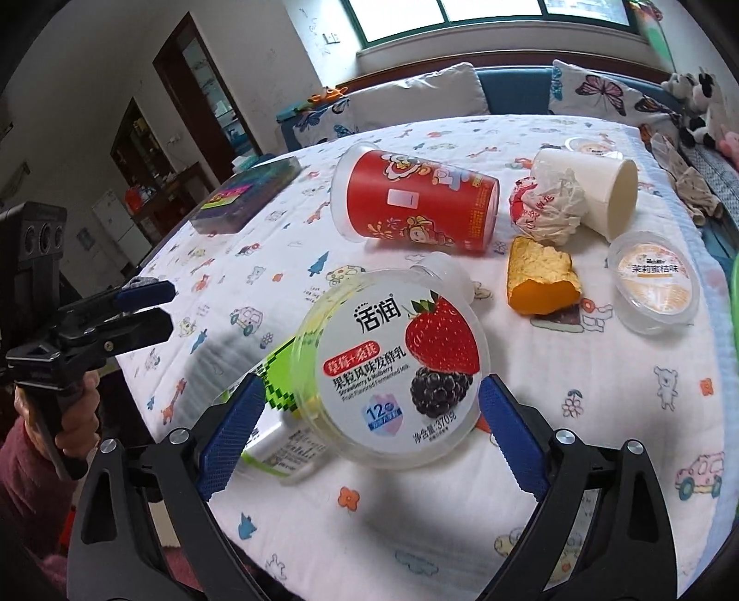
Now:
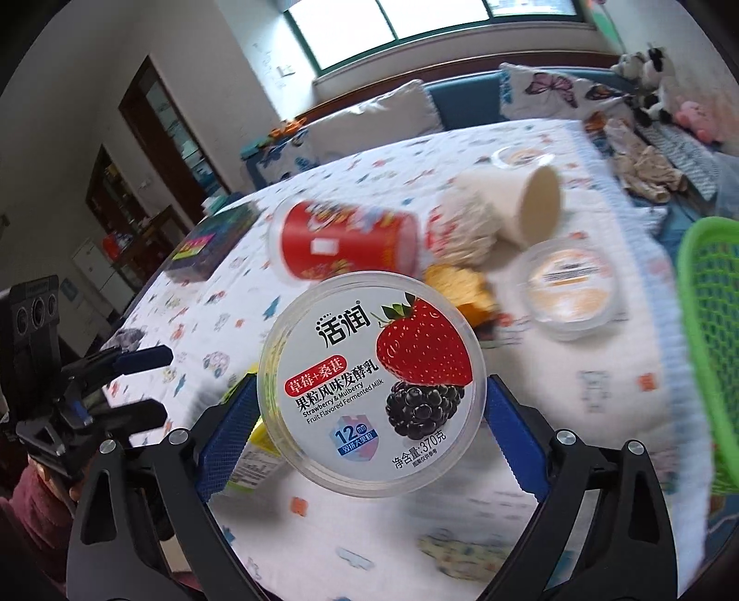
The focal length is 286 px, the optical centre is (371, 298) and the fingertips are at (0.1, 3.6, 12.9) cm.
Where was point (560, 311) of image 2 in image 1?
[650, 302]
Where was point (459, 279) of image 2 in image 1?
[544, 256]
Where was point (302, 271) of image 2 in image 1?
[367, 224]
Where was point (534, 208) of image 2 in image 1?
[618, 199]
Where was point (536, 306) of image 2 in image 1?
[626, 293]
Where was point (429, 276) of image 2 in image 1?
[513, 249]
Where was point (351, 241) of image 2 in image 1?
[433, 197]
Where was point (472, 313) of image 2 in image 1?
[569, 291]
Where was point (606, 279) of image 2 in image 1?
[686, 279]
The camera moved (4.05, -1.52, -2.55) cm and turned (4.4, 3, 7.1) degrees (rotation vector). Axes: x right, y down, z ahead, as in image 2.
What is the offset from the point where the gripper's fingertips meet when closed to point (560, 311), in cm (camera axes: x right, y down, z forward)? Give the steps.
Match in image 1: (650, 302)
Lens distortion: too large to triangulate
Estimated depth ~ 12.7 cm
Right of the camera ~ 10.0 cm
Down from the camera ~ 0.7 cm
Offset = (right, down, depth) - fingertips = (10.0, 0.7, 12.7) - (0.1, 3.6, 12.9) = (9.9, -2.9, -0.2) cm
Between the fingers? no
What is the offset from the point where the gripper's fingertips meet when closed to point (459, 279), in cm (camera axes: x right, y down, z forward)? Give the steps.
Match in image 1: (544, 256)
Lens distortion: too large to triangulate
Estimated depth ~ 19.1 cm
Right of the camera ~ 6.1 cm
Down from the camera ~ -1.3 cm
Offset = (right, down, depth) - fingertips = (6.1, -1.3, 19.1) - (0.1, 3.6, 12.9) = (6.0, -4.9, 6.2) cm
Between the fingers? no
